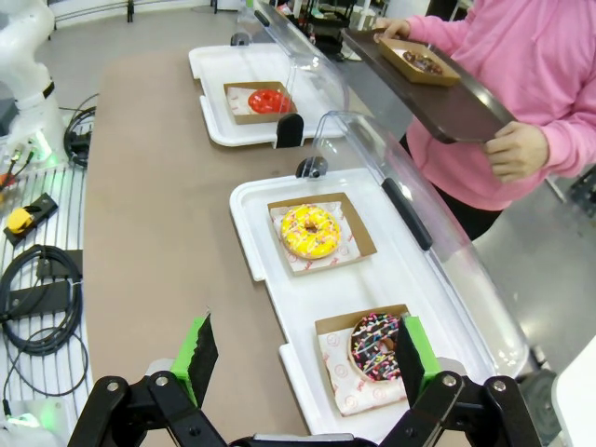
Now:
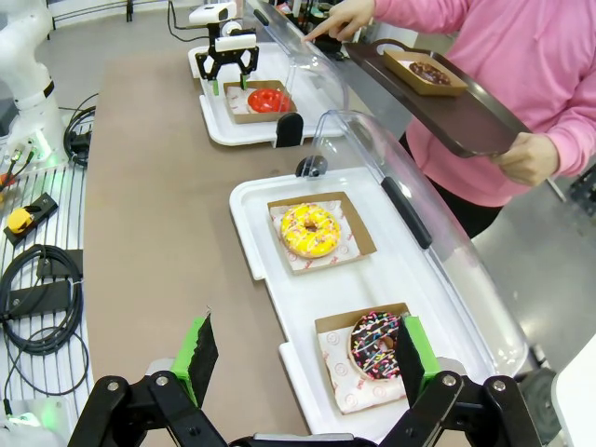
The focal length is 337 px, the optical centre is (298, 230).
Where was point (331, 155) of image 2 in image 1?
[332, 155]
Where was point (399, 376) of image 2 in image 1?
[399, 378]
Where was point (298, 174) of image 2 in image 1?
[298, 175]
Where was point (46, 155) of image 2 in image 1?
[46, 156]
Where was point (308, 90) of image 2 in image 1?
[309, 91]
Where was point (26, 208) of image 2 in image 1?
[26, 208]
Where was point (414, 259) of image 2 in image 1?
[415, 260]
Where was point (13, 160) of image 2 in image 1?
[13, 160]
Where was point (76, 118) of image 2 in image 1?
[76, 119]
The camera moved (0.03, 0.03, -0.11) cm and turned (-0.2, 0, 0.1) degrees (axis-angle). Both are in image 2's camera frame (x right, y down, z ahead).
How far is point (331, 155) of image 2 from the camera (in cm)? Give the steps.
In image 1: (332, 155)
Lens distortion: small
Corrected for the turn = (332, 155) rotated by (0.2, 0, -0.1) degrees = (332, 154)
Shift in x = 332 − 331 = 1 px, too small to triangulate
Depth by eye ≈ 67.9 cm
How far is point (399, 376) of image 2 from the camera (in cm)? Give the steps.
In image 1: (399, 378)
Lens distortion: too large to triangulate
Depth by eye ≈ 40.4 cm
